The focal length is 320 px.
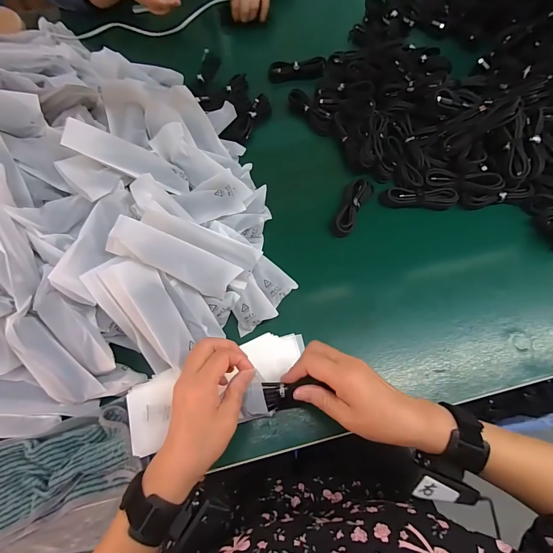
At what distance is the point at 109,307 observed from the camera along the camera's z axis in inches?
14.16

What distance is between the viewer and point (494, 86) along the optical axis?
0.566m

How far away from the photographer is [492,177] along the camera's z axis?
18.83 inches

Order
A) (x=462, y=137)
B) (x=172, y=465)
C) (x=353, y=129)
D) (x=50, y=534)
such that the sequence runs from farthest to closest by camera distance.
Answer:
(x=353, y=129), (x=462, y=137), (x=50, y=534), (x=172, y=465)

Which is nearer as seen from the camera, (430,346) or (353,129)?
(430,346)

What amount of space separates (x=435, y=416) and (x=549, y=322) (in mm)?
261

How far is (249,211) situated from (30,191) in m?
0.272

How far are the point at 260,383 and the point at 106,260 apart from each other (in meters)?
0.222

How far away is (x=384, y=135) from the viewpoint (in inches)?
20.62

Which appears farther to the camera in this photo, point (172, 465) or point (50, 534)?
point (50, 534)

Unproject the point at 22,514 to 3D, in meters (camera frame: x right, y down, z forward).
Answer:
(-0.270, 0.253, 0.336)

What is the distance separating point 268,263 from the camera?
448 millimetres

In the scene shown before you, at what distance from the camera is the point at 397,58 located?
0.552 metres

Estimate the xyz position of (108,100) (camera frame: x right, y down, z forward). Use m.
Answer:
(-0.236, -0.248, 0.445)

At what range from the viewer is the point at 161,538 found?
274mm

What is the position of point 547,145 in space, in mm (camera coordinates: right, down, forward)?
(405, -196, 472)

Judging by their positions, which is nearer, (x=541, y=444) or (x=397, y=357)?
(x=541, y=444)

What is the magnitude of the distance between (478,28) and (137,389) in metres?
0.881

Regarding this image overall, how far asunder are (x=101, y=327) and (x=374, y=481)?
14.98 inches

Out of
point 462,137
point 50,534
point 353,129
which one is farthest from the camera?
point 353,129

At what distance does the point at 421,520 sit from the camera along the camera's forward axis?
0.238 m

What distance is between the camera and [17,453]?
35.4 cm

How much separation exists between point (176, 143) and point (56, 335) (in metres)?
0.291
